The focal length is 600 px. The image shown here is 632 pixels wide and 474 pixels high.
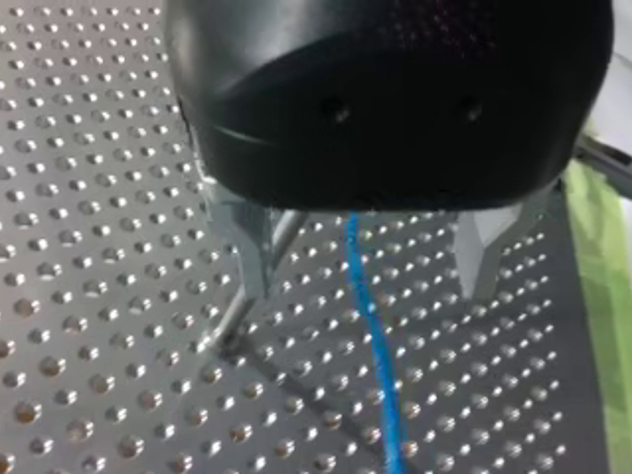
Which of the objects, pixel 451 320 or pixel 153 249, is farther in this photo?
pixel 451 320

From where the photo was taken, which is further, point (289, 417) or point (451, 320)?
point (451, 320)

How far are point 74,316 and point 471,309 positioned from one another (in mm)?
218

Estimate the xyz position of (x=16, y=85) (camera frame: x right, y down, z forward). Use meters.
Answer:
(-0.154, -0.078, 0.315)

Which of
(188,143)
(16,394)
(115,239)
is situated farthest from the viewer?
(188,143)

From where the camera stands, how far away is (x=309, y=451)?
260 mm

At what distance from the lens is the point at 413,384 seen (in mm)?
304

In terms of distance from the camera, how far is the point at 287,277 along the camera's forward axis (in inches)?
12.29

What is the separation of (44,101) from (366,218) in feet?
0.613

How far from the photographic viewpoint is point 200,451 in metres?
0.242

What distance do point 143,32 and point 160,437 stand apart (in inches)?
10.06

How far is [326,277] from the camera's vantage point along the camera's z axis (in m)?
0.323

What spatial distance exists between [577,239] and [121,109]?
0.326m

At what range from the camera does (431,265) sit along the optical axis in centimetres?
36.2

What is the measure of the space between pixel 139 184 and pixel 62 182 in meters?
0.036

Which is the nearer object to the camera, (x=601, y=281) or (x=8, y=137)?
(x=8, y=137)

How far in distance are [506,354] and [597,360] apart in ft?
0.230

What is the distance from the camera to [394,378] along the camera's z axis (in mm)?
301

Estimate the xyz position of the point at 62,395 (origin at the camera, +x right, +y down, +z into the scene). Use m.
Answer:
(-0.099, 0.062, 0.234)

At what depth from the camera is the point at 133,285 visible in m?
0.274

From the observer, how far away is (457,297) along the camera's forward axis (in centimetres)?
35.5

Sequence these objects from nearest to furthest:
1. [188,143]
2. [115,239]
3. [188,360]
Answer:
[188,360] → [115,239] → [188,143]

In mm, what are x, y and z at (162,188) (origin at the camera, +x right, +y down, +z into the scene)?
(-79, -25, 314)
